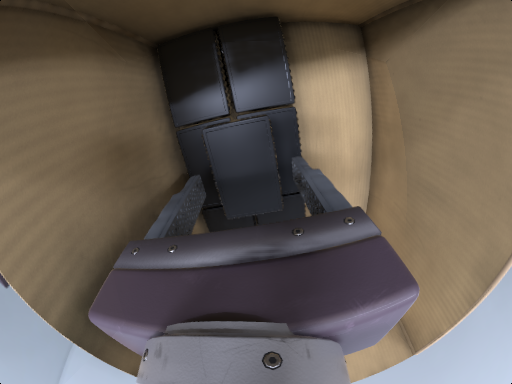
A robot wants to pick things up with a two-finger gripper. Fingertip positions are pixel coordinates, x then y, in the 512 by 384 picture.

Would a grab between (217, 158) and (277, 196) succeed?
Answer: No

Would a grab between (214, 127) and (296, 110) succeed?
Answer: No

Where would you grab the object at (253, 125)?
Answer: [[208, 172], [284, 158]]

